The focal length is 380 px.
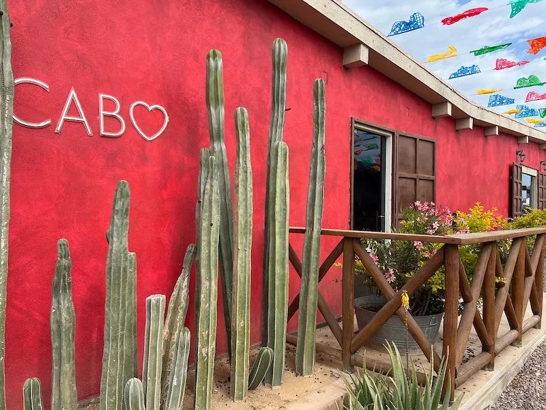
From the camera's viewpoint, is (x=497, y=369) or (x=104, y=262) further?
(x=497, y=369)

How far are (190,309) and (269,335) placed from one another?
2.28ft

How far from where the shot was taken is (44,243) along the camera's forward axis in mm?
2105

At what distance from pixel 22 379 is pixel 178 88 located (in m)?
2.01

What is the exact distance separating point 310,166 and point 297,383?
4.77 ft

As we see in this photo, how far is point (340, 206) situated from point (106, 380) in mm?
3007

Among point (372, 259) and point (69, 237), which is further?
point (372, 259)

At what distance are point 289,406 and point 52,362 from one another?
1.29m

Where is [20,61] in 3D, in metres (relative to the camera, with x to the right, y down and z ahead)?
(-1.33, -0.76, 2.01)

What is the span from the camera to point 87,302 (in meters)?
2.26

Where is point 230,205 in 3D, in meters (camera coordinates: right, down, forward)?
(-0.27, 0.00, 2.45)

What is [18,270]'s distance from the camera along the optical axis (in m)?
2.01

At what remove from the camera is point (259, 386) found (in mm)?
2490

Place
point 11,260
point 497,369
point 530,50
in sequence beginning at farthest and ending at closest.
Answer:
point 530,50 > point 497,369 > point 11,260

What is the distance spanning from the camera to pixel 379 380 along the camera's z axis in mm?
2098

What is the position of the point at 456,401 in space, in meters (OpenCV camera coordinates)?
(0.90, 0.95, 1.86)

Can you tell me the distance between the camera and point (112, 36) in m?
2.38

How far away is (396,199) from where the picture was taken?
16.4 feet

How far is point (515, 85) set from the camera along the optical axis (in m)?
7.25

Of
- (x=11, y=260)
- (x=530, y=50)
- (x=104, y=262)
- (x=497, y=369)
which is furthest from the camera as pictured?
(x=530, y=50)

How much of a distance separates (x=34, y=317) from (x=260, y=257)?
1728mm

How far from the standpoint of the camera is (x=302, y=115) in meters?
3.79

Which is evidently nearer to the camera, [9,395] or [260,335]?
[9,395]
